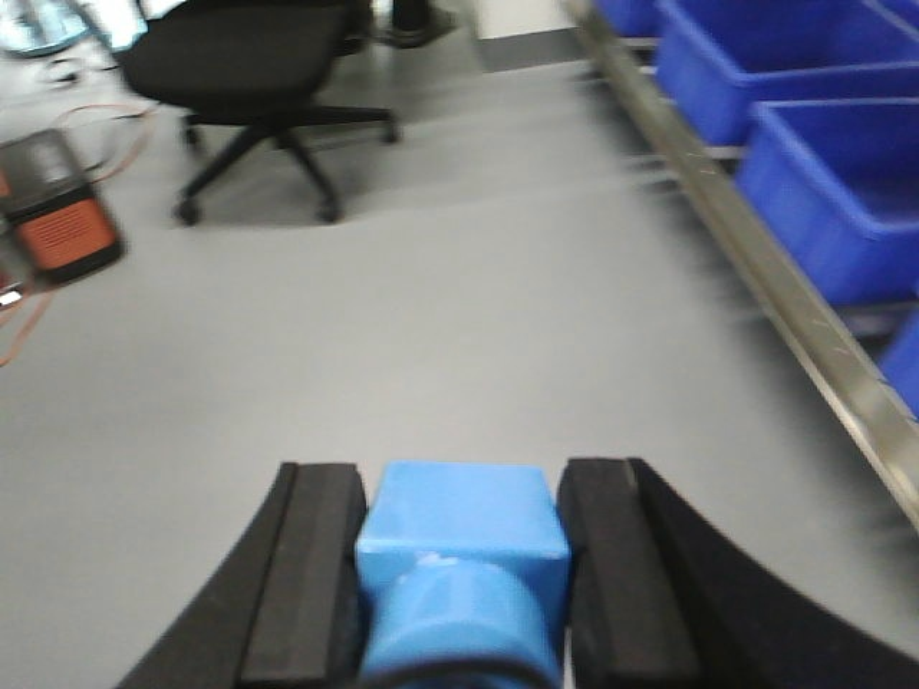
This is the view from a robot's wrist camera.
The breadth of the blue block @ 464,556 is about 30 millimetres.
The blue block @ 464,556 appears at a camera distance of 103 millimetres.
